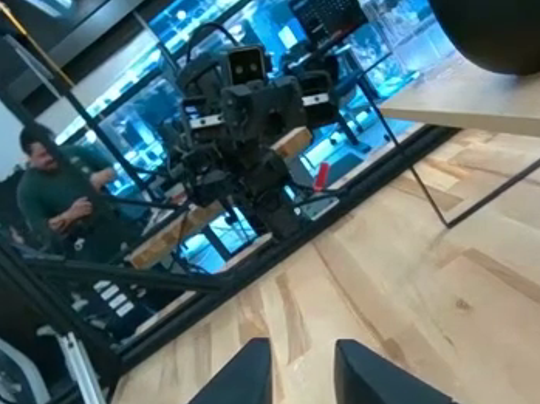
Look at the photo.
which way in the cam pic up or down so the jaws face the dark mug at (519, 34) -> Up.
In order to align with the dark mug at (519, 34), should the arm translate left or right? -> Right.
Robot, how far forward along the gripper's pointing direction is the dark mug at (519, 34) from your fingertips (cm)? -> Approximately 18.7cm.
